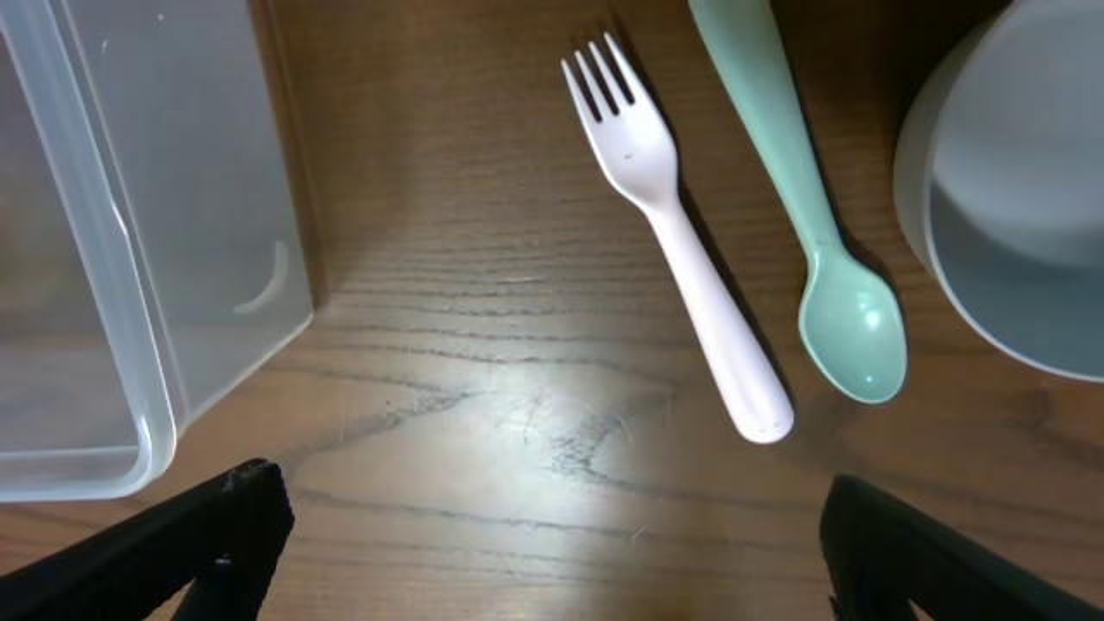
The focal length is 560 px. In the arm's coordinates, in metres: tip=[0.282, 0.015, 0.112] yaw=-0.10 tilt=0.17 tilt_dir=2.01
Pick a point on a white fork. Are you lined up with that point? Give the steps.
White fork: pixel (627, 131)
Where the gripper would land: (578, 308)
Error right in the image ~ 0.016 m
Error up in the image ~ 0.065 m
Image right, in the arm's axes = (cos(yaw), sin(yaw)) = (cos(-0.10), sin(-0.10)) = (0.995, -0.100)
Image up, in the arm's axes = (-sin(yaw), cos(yaw)) = (0.100, 0.995)
Move = error right * image right + error up * image up = 0.016 * (0.995, -0.100) + 0.065 * (0.100, 0.995) = (0.022, 0.063) m
Target = tip + move = (0.282, 0.015) + (0.022, 0.063) = (0.304, 0.078) m
Length of the move = sqrt(0.022**2 + 0.063**2) = 0.067 m
Lined up (within 0.02 m)? 0.067 >= 0.02, so no
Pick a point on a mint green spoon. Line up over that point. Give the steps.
Mint green spoon: pixel (849, 318)
Where the gripper would land: (578, 308)
Error right in the image ~ 0.096 m
Error up in the image ~ 0.003 m
Image right, in the arm's axes = (cos(yaw), sin(yaw)) = (cos(-0.10), sin(-0.10)) = (0.995, -0.100)
Image up, in the arm's axes = (-sin(yaw), cos(yaw)) = (0.100, 0.995)
Move = error right * image right + error up * image up = 0.096 * (0.995, -0.100) + 0.003 * (0.100, 0.995) = (0.096, -0.007) m
Target = tip + move = (0.282, 0.015) + (0.096, -0.007) = (0.378, 0.008) m
Length of the move = sqrt(0.096**2 + (-0.007)**2) = 0.096 m
Lined up to begin with (within 0.02 m)? 0.096 >= 0.02, so no
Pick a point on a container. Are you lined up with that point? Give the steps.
Container: pixel (144, 313)
Where the gripper would land: (578, 308)
Error right in the image ~ -0.098 m
Error up in the image ~ 0.022 m
Image right, in the arm's axes = (cos(yaw), sin(yaw)) = (cos(-0.10), sin(-0.10)) = (0.995, -0.100)
Image up, in the arm's axes = (-sin(yaw), cos(yaw)) = (0.100, 0.995)
Move = error right * image right + error up * image up = -0.098 * (0.995, -0.100) + 0.022 * (0.100, 0.995) = (-0.095, 0.032) m
Target = tip + move = (0.282, 0.015) + (-0.095, 0.032) = (0.187, 0.047) m
Length of the move = sqrt((-0.095)**2 + 0.032**2) = 0.100 m
Lined up (within 0.02 m)? 0.100 >= 0.02, so no
